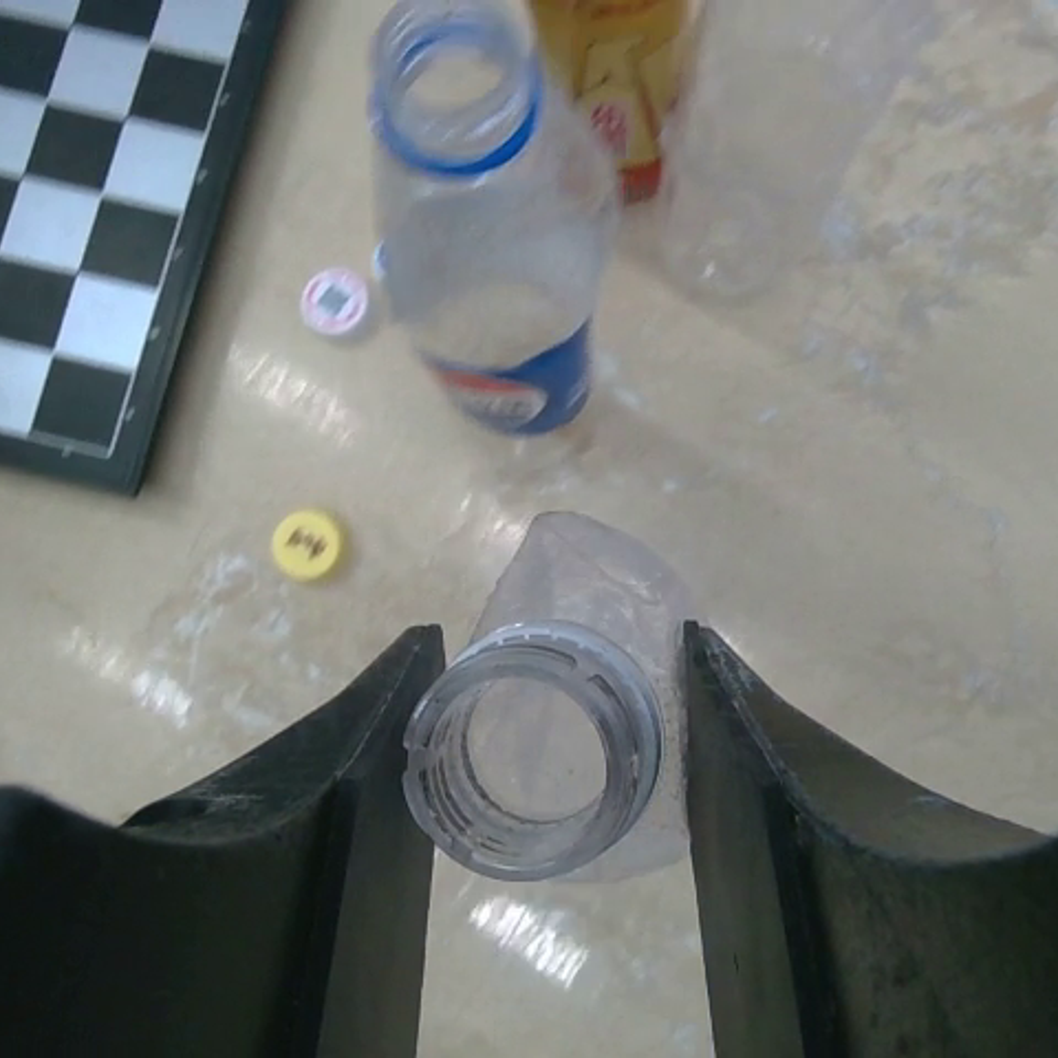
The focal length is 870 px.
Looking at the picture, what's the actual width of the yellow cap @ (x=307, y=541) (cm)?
About 3 cm
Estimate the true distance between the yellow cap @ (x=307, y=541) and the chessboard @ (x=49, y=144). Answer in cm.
About 20 cm
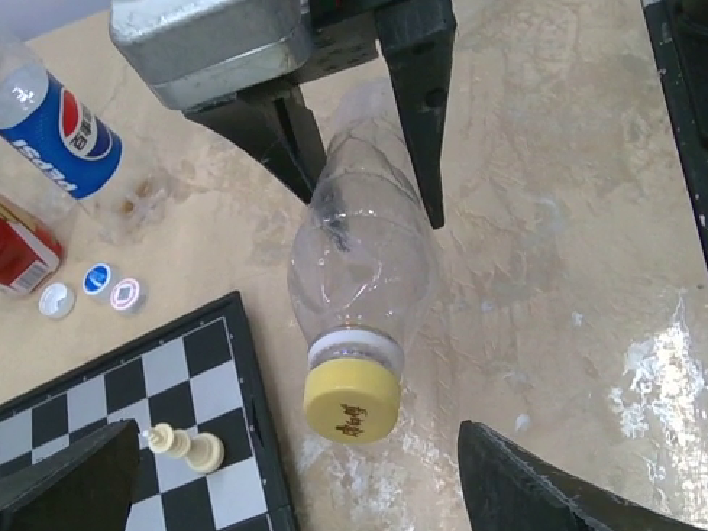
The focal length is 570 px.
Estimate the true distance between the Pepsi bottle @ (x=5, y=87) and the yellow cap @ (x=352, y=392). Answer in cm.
About 34 cm
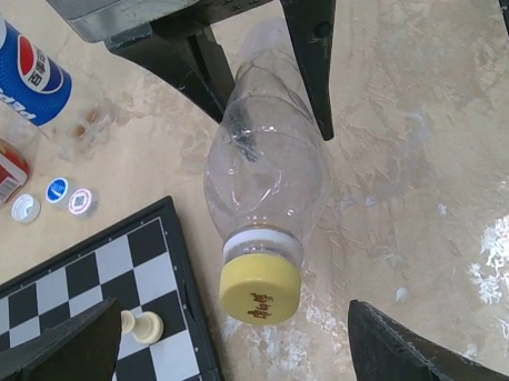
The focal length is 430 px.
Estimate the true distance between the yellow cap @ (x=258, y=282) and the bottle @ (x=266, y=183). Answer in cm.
About 4 cm
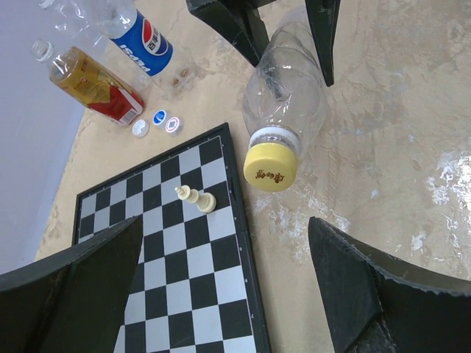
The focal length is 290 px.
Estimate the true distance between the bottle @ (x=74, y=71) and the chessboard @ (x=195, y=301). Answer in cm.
About 38 cm
